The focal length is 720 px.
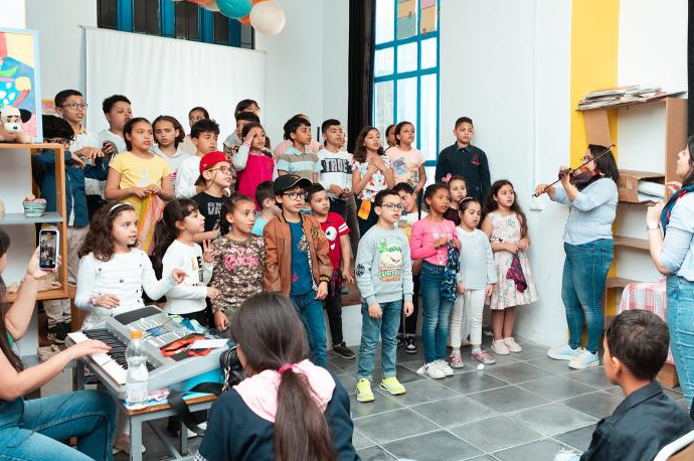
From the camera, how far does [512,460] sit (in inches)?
133

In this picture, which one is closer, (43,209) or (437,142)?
(43,209)

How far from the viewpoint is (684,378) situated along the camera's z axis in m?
3.06

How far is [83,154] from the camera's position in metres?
4.90

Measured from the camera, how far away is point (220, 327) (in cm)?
378

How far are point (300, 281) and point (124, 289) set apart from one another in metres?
1.06

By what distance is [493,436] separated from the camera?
3.69 metres

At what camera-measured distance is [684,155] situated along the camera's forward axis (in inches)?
125

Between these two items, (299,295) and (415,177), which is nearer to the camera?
(299,295)

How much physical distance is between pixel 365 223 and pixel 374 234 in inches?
72.2

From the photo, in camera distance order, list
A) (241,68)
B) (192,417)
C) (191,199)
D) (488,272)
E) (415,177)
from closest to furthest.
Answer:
(192,417) → (191,199) → (488,272) → (415,177) → (241,68)

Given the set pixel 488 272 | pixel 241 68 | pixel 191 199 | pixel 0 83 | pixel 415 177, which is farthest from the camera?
pixel 241 68

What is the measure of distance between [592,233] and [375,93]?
3621 mm

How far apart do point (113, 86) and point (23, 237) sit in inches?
156

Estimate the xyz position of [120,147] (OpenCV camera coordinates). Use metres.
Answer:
(-1.65, -0.60, 5.43)

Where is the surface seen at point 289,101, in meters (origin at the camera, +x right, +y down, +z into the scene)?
(-0.68, -1.53, 8.72)

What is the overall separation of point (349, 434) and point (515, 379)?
3.17 meters

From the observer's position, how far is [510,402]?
13.9 feet

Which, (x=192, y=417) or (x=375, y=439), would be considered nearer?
(x=192, y=417)

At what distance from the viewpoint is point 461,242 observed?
5012 mm

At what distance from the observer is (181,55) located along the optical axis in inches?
319

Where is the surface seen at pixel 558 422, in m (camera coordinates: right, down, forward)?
(1.17, 1.05, 3.88)

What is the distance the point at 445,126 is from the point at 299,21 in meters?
2.79
